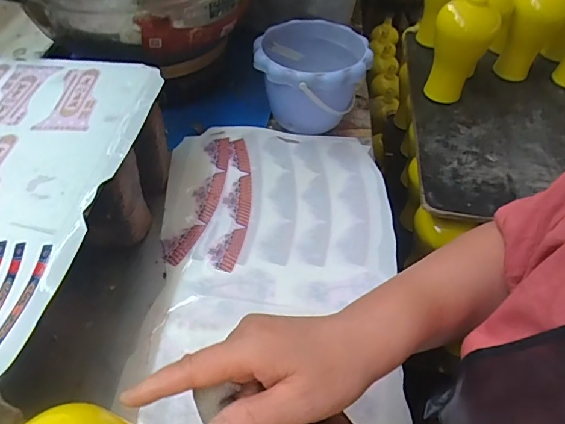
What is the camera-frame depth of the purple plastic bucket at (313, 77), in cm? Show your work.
Opposite edges: (253, 65), (372, 65)
Real size parallel to the image plane: about 17.3 cm
Apparent size = 372 - 253 = 119 px
Focal length: about 440 px
Distance = focal length * real size / apparent size = 440 * 17.3 / 119 = 64.0 cm
